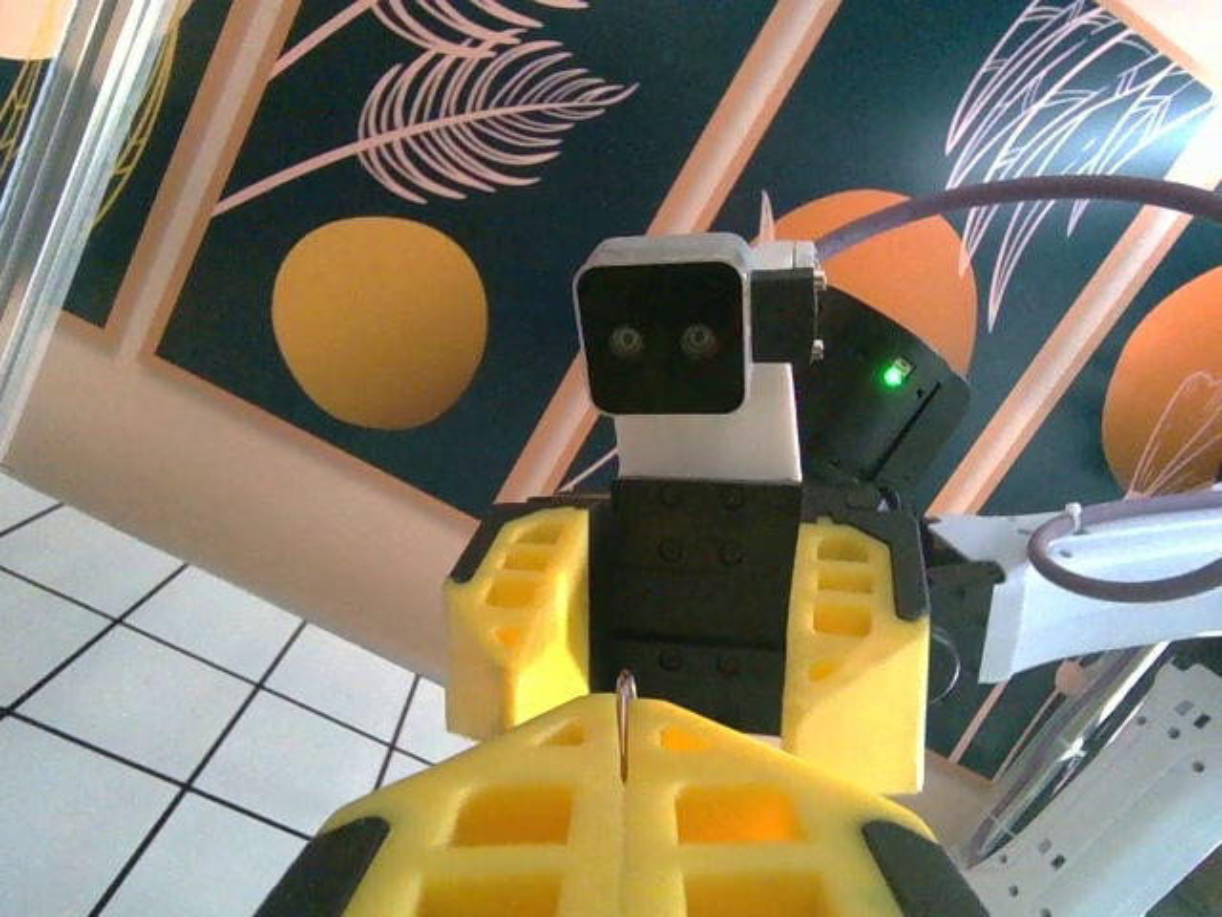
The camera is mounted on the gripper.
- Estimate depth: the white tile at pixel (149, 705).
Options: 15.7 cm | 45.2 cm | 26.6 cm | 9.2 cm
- 45.2 cm
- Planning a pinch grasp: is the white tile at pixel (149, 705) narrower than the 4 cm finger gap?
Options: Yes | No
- No
